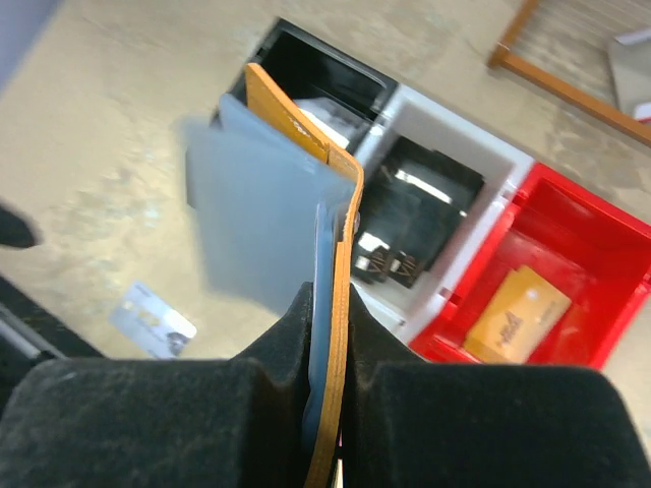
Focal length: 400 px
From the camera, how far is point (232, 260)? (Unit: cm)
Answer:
Around 17.6 cm.
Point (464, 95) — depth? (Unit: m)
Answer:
Around 0.393 m.
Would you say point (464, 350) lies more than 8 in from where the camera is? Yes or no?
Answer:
Yes.
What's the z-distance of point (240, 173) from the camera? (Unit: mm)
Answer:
Around 142 mm.
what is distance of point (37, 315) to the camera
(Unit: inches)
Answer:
Around 16.7 in.
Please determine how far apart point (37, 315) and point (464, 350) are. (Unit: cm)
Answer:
Around 44.2 cm.
